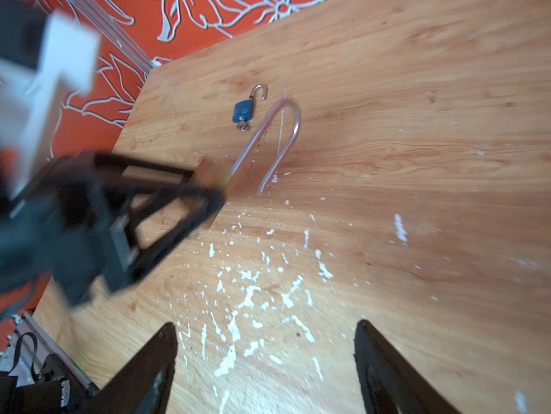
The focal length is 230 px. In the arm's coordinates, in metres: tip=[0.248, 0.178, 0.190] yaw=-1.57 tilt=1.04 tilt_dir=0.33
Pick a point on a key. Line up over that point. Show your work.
Key: pixel (242, 125)
Spot straight below the gripper: (351, 331)
Offset right in the image: about -0.135 m
Offset up in the image: about 0.309 m
Image right, in the arm's axes = (cos(yaw), sin(yaw)) = (cos(-1.57), sin(-1.57)) = (0.001, -1.000)
Image up, in the arm's axes = (-sin(yaw), cos(yaw)) = (1.000, 0.001)
Move = offset right * image right + offset up * image up = -0.135 * (0.001, -1.000) + 0.309 * (1.000, 0.001) = (0.309, 0.135) m
New position = tip + move = (0.248, 0.178) + (0.309, 0.135) = (0.557, 0.313) m
Distance to move = sqrt(0.309^2 + 0.135^2) = 0.337 m
Lined up before the move (within 0.02 m)? 0.337 >= 0.02, so no
